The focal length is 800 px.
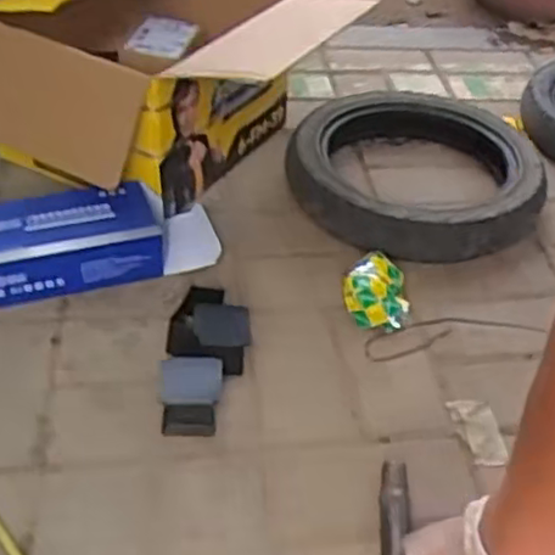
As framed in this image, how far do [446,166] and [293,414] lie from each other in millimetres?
526

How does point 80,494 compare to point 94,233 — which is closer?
point 80,494

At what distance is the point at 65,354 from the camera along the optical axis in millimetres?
849

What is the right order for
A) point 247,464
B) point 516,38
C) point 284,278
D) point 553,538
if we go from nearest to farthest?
point 553,538 < point 247,464 < point 284,278 < point 516,38

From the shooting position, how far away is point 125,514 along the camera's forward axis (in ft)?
2.30

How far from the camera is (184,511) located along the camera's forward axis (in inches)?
27.75

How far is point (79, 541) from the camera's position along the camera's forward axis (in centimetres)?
68.2

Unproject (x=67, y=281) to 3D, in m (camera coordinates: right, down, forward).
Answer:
(-0.233, 0.005, 0.904)

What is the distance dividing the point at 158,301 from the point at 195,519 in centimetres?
28.2

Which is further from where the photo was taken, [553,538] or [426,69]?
[426,69]

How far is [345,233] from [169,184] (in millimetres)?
228

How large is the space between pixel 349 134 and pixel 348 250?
248 millimetres

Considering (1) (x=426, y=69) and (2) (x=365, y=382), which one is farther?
(1) (x=426, y=69)

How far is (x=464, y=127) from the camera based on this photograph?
1167mm

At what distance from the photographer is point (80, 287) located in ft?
2.99

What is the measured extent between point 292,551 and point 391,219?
0.42 metres

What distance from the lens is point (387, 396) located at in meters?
0.83

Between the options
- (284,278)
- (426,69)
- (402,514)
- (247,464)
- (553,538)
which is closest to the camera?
(553,538)

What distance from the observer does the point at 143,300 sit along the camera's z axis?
911 millimetres

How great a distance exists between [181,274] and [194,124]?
191 mm

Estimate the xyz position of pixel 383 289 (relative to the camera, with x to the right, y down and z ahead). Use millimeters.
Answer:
(121, 13, 901)

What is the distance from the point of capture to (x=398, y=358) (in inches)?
34.25

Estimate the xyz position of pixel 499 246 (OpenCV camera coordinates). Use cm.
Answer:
(28.3, -3.9, 100.1)
